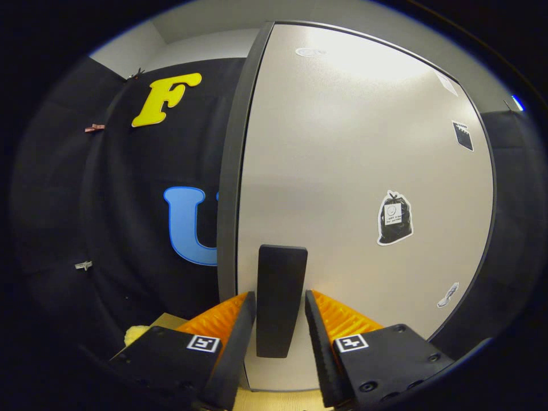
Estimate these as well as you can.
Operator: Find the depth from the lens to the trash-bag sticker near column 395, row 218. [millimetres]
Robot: About 135 millimetres
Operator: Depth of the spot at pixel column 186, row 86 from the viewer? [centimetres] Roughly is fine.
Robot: About 54 centimetres
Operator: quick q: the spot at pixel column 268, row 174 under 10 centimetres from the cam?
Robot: No
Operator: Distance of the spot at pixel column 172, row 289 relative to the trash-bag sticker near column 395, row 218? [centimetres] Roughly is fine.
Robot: About 76 centimetres
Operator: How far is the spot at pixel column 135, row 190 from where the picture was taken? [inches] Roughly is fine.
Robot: About 22 inches
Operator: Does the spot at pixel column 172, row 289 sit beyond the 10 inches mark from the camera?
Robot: Yes
